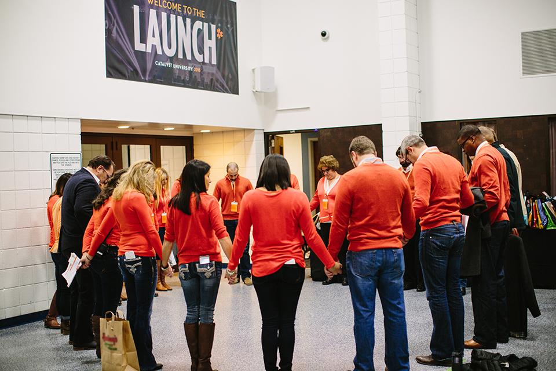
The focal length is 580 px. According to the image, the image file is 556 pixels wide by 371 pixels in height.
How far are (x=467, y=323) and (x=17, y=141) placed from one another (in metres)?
4.99

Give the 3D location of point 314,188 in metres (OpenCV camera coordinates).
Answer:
(0.75, 0.05, 11.69)

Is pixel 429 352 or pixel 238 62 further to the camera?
pixel 238 62

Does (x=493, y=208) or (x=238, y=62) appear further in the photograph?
(x=238, y=62)

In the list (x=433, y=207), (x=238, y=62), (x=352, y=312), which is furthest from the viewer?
(x=238, y=62)

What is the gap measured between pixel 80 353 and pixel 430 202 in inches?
129

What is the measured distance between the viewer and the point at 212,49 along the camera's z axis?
842 centimetres

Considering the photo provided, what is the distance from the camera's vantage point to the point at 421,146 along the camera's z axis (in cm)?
443

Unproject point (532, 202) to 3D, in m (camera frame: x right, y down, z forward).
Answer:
(3.11, 0.21, 7.04)

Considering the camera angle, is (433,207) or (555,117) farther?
(555,117)

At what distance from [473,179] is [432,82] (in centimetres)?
384

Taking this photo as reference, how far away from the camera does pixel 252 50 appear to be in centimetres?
918

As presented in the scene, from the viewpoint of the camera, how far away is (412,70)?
26.7 feet

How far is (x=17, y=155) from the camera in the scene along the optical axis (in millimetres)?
6199

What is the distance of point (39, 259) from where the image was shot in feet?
21.0

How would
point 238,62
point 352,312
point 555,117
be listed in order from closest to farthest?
point 352,312 → point 555,117 → point 238,62

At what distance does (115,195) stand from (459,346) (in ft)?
9.32

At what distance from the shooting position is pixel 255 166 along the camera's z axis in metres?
9.18

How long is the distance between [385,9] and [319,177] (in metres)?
4.29

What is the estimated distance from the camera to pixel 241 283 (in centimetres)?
799

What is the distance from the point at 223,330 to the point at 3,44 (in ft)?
12.2

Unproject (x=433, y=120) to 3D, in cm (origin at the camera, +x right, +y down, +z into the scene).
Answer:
(224, -94, 829)

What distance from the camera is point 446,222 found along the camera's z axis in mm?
4207
